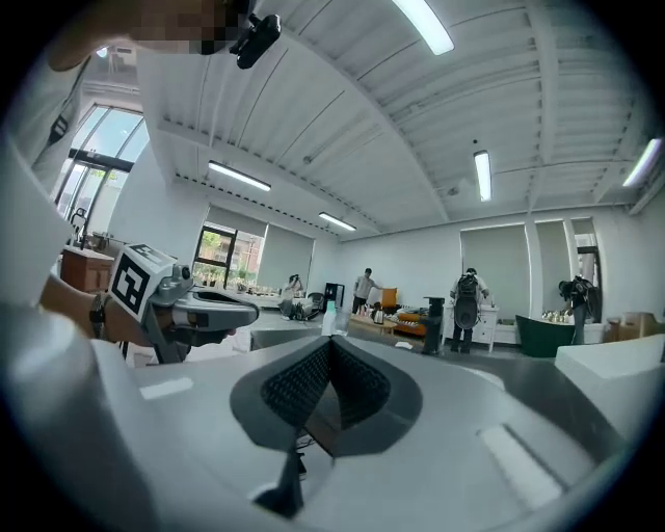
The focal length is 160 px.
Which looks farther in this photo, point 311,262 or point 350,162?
point 311,262

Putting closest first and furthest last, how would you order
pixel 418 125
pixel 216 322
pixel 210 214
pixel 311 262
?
pixel 216 322
pixel 418 125
pixel 210 214
pixel 311 262

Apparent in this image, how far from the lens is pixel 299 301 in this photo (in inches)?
168.33

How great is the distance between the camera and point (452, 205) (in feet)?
9.278

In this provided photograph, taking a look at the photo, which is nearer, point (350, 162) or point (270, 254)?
point (350, 162)

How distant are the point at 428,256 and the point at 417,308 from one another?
134.5cm

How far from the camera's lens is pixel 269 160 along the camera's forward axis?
2.403m

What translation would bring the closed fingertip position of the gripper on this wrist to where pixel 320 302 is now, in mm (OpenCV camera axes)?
(-385, 1334, 5021)

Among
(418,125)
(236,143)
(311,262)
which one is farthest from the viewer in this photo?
(311,262)

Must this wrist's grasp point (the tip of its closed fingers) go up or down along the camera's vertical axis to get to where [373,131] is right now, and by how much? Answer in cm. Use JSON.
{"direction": "up", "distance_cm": 175.0}

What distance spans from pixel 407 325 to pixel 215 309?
140.83 inches

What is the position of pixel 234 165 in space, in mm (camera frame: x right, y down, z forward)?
(-1921, -1877, 2514)

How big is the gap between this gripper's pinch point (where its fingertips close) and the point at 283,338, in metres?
0.413

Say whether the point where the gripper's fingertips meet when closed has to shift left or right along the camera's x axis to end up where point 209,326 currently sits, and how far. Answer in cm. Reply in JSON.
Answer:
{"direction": "left", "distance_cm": 14.8}

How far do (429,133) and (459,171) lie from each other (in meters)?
0.957

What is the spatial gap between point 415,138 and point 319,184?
1.928 m

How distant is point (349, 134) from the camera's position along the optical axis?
1786mm

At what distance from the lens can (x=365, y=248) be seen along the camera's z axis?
5.167 metres

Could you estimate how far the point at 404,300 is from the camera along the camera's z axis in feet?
12.720

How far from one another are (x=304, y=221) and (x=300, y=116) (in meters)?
3.623

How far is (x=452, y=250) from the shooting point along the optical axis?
10.602 ft

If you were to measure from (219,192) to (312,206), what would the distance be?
253.4cm

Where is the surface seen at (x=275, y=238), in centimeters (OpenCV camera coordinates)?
(-175.4, -71.1, 470.7)

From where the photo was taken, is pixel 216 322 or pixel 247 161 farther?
pixel 247 161

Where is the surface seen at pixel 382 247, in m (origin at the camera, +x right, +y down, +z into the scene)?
(1.552, -0.415, 4.687)

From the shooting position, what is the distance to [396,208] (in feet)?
11.391

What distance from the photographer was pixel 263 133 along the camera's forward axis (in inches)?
71.71
